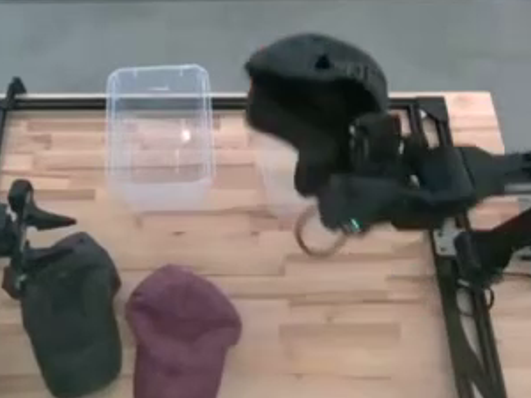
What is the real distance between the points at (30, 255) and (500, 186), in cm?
62.9
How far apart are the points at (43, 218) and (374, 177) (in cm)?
50.2
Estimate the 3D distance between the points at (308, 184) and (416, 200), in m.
0.138
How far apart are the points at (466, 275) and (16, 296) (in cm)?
71.0
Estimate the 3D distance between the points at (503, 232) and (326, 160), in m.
0.338
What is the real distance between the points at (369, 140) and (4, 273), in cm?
54.1
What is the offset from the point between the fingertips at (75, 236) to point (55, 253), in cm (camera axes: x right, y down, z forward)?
-2.4, 2.4, -2.6
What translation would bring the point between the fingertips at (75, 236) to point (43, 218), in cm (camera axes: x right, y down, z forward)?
-5.1, -2.8, 0.2
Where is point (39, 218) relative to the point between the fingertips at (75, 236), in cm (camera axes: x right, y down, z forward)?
-5.6, -2.8, 0.3
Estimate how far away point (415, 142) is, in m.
0.753
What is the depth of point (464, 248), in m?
0.912
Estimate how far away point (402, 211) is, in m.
0.625
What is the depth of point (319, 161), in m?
0.724
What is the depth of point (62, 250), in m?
0.865
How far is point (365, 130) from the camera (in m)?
0.690
